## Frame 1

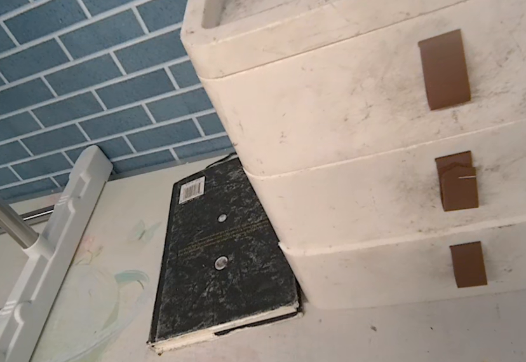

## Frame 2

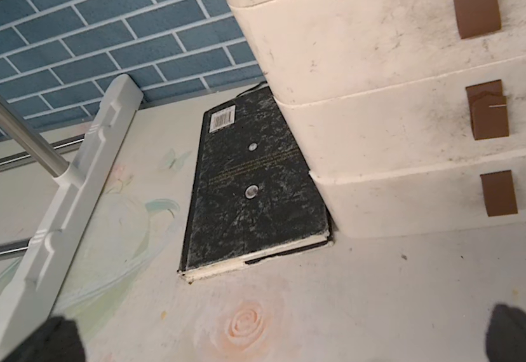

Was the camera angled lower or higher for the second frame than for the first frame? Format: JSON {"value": "lower"}
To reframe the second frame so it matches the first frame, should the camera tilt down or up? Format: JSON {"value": "up"}
